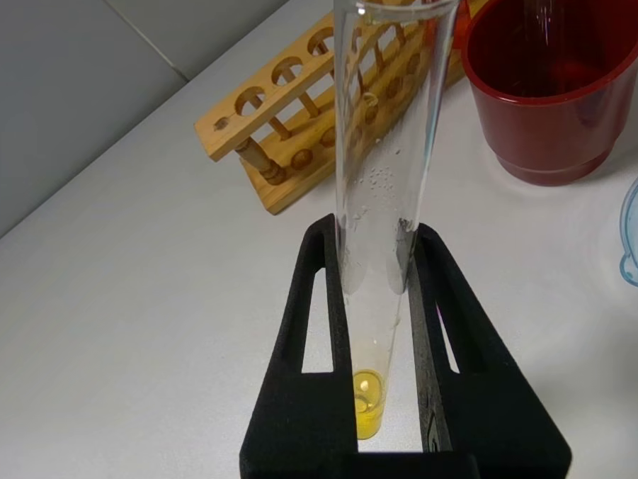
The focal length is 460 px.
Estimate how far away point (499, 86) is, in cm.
26.9
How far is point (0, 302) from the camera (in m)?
0.481
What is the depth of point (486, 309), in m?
0.269
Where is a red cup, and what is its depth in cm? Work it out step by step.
Position in the image: (547, 118)
Opposite edges: (472, 90), (632, 90)
Size in the image = 632 - 472 = 160 px
Real size ≈ 7.3 cm
Depth = focal length · real size / size in the image = 460 · 7.3 / 160 = 21.0 cm
